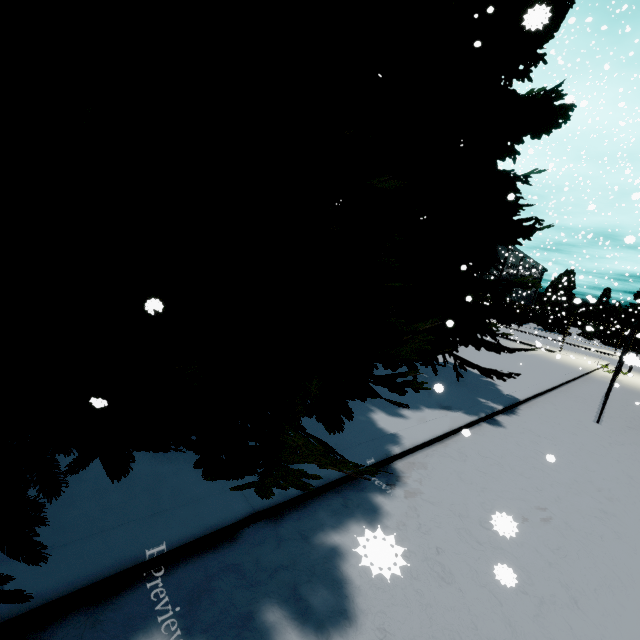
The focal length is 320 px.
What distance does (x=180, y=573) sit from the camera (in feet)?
7.80

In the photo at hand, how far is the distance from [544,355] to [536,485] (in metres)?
19.7

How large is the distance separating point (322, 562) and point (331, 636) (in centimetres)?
55

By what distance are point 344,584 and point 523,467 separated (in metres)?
4.17

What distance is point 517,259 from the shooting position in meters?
73.4

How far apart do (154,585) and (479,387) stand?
29.3 feet

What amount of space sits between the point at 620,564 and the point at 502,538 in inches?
58.6

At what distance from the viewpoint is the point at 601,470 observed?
5.89 meters

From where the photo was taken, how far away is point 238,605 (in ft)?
7.39

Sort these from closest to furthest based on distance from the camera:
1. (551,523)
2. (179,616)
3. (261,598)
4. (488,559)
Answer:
(179,616)
(261,598)
(488,559)
(551,523)

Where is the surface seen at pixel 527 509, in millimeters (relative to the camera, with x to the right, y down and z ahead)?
(2698, 2464, 4160)

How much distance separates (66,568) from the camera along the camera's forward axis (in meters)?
2.07

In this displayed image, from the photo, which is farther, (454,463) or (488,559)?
(454,463)

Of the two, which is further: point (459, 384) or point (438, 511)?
point (459, 384)

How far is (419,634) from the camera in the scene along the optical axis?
2.34 metres

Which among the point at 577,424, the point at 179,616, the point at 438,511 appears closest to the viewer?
the point at 179,616

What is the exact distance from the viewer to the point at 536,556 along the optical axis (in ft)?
11.1

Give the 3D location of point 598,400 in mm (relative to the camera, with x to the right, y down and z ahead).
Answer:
(10226, 2956, 11750)

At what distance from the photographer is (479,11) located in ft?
22.7

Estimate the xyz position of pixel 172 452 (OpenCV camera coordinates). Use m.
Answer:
(-1.59, 1.43, 3.44)

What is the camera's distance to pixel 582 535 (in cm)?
392

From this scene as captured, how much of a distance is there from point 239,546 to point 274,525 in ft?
1.24

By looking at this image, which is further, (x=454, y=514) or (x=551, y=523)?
(x=551, y=523)
